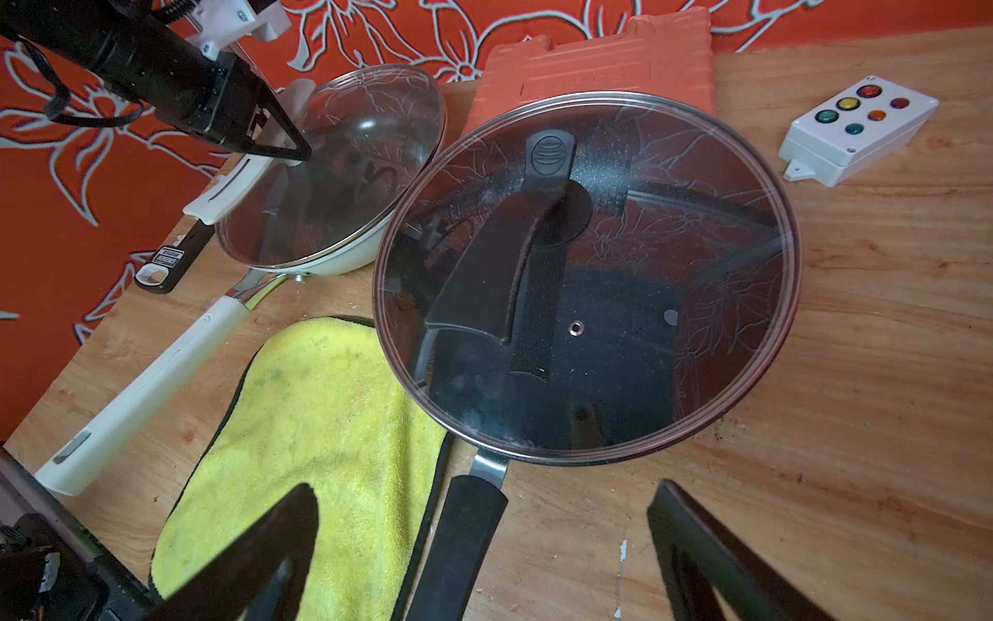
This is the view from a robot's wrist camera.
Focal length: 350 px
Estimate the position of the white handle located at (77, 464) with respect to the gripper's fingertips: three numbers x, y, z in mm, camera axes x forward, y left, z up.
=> 155, 295, -59
